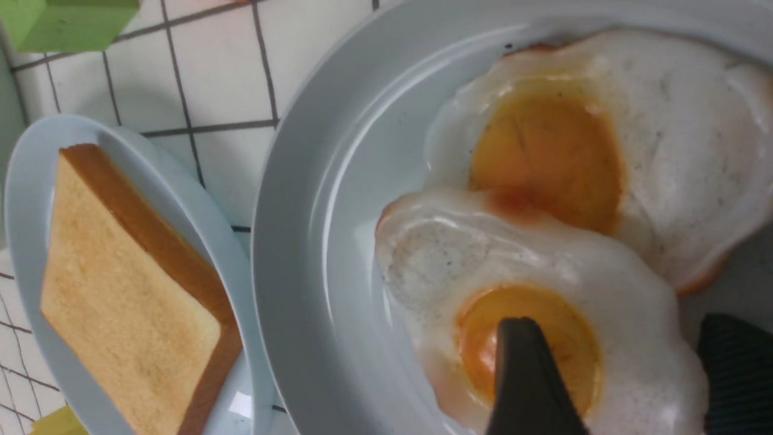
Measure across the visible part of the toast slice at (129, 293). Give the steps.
True size ≈ 12.3 cm
Endpoints: (54, 197), (214, 401)
Size in pixels = √((214 − 54)² + (401 − 197)²) = 259 px
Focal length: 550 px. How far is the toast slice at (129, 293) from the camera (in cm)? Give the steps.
Depth = focal length × true size / size in pixels = 550 × 12.3 / 259 = 26.1 cm
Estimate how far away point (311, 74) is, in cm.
15.7
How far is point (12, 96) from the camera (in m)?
0.29
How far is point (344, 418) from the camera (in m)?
0.20
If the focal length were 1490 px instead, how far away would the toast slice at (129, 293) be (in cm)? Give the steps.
Depth = focal length × true size / size in pixels = 1490 × 12.3 / 259 = 70.8 cm
